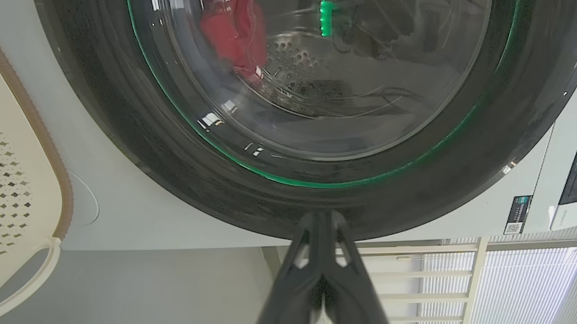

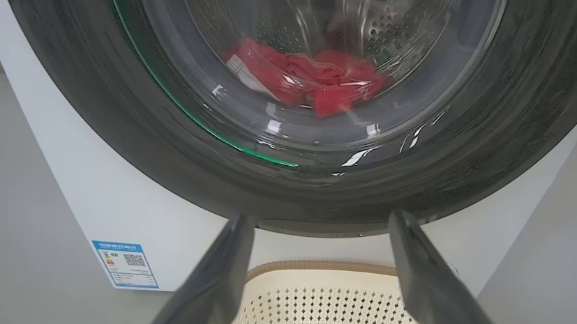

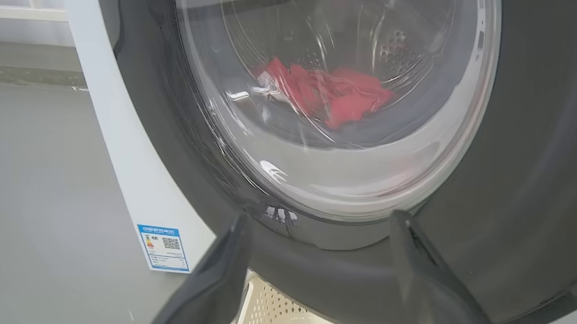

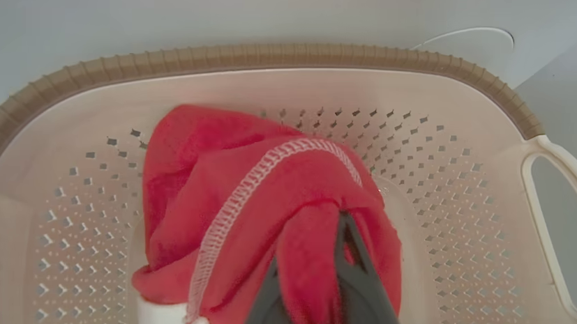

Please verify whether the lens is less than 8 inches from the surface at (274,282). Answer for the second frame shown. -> no
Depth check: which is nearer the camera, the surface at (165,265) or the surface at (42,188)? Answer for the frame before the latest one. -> surface at (165,265)
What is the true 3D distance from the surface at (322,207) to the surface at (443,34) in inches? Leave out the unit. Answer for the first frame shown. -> 9.1
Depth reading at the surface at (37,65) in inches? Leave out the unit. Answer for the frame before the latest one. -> 47.3
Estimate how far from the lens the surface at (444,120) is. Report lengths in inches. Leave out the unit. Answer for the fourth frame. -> 9.5
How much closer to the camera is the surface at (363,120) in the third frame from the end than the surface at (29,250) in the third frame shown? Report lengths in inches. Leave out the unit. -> 10.7
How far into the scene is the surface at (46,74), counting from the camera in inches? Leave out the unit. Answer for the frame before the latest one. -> 47.1
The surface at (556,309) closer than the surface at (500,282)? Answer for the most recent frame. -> yes
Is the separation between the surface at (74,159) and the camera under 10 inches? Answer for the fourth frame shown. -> yes
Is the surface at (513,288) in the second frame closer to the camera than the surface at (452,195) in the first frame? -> no
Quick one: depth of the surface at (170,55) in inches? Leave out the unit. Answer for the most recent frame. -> 8.3
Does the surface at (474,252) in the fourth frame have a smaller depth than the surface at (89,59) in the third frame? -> yes
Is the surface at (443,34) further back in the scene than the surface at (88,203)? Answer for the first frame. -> no
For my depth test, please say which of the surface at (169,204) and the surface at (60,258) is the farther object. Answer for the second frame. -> surface at (60,258)
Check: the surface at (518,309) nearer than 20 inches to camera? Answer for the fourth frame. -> yes
